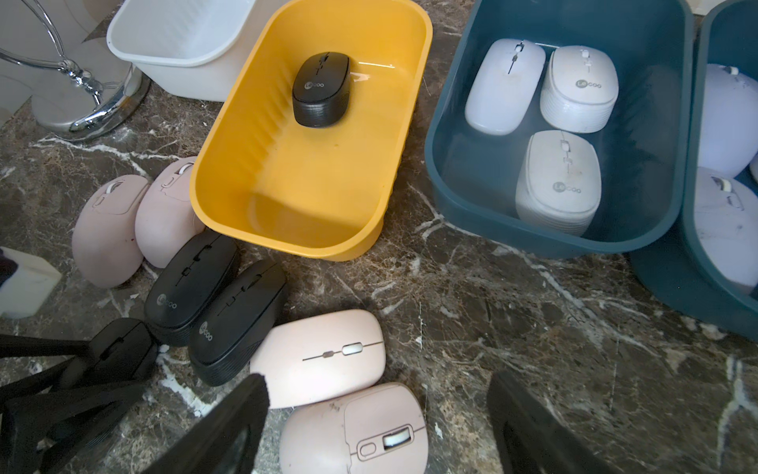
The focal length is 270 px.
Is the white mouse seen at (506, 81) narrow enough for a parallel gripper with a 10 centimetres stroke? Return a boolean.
true

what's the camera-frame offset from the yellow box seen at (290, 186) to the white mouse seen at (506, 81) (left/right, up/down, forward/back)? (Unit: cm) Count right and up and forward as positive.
[21.2, 8.9, -2.2]

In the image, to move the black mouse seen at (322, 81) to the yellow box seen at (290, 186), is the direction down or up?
down

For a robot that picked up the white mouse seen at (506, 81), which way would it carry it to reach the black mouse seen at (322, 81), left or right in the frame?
left

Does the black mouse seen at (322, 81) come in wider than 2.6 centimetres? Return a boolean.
true

